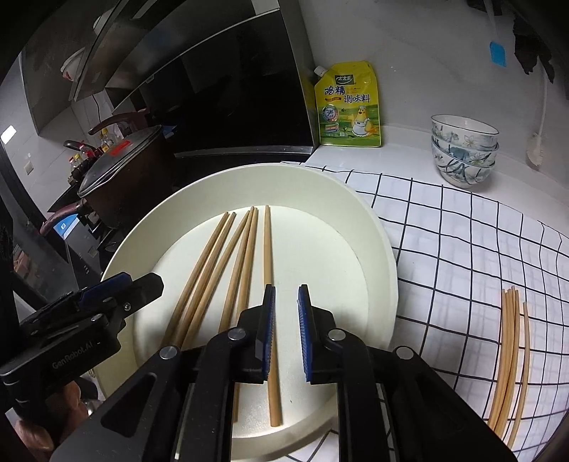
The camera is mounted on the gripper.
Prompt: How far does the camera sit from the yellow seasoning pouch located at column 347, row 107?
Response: about 34.9 centimetres

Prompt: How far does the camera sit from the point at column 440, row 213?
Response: about 22.8 centimetres

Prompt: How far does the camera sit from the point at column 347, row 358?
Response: about 6.4 centimetres

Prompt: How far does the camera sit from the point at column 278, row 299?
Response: about 19.2 centimetres

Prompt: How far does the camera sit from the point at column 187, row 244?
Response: about 26.8 centimetres

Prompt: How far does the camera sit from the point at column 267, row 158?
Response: about 43.6 centimetres

